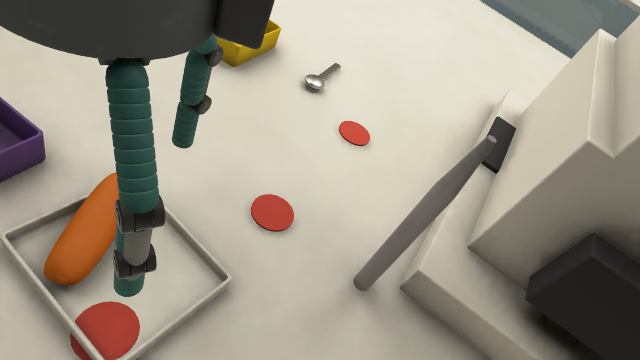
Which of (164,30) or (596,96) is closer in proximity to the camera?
(164,30)

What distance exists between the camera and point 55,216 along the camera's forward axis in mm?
307

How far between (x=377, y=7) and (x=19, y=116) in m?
0.626

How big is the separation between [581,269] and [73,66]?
0.472 m

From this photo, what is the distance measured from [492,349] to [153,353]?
27.0 centimetres

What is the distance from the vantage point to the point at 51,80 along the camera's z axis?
39.5 cm

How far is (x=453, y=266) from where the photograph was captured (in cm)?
38.0

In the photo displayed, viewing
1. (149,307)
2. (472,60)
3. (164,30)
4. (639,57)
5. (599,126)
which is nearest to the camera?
(164,30)

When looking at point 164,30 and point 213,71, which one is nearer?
point 164,30

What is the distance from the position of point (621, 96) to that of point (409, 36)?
0.439 meters

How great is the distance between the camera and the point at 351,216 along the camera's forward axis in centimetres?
42.3

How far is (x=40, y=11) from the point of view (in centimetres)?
14.4

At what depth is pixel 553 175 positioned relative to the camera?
32.6 cm

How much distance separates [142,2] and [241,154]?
277 mm

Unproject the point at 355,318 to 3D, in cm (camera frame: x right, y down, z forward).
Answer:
(2.9, 11.3, 35.1)

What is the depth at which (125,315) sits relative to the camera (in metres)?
0.285

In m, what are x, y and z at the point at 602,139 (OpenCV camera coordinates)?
(0.204, -0.029, 0.311)

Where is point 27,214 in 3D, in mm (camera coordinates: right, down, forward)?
(-209, 25, 308)

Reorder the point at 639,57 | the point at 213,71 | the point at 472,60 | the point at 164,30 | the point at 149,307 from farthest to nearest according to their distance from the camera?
1. the point at 472,60
2. the point at 213,71
3. the point at 639,57
4. the point at 149,307
5. the point at 164,30

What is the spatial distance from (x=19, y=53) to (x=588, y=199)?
0.505 meters

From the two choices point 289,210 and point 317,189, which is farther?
point 317,189

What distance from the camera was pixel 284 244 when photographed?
1.222ft

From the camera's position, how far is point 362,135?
1.674 feet
